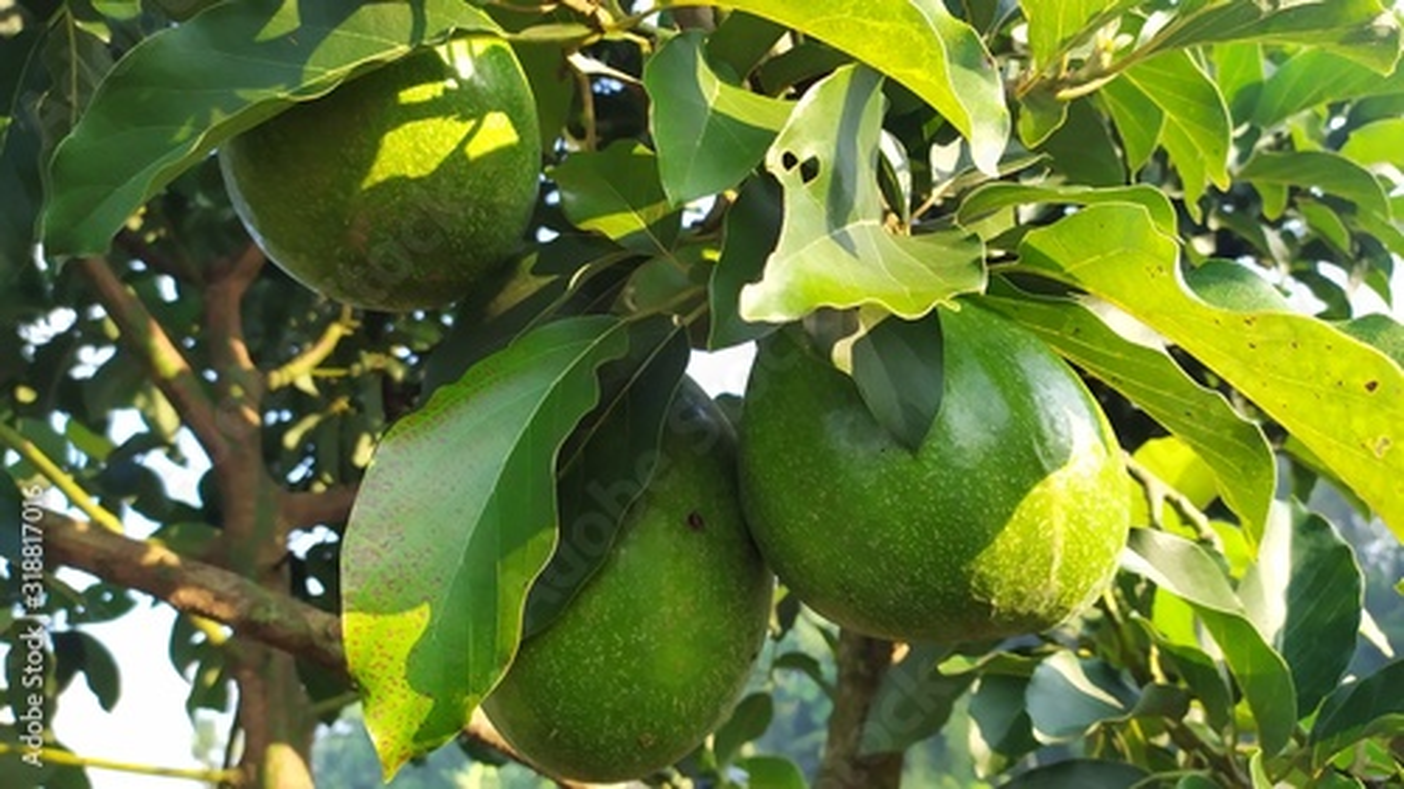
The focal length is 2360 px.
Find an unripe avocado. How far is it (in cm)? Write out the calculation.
Location: (650, 624)
Edges: (571, 779), (728, 425)
Size in pixels = √((728 − 571)² + (779 − 425)²) = 387 px
Physical size ≈ 12.5 cm
Depth = focal length × physical size / size in pixels = 2360 × 12.5 / 387 = 76.2 cm
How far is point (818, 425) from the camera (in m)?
0.733
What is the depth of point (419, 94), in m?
0.732
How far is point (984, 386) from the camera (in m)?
0.729
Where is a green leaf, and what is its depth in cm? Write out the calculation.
Location: (461, 532)
Edges: (377, 751), (551, 324)
Size in pixels = √((551 − 377)² + (751 − 324)²) = 461 px
Physical size ≈ 13.4 cm
Depth = focal length × physical size / size in pixels = 2360 × 13.4 / 461 = 68.6 cm
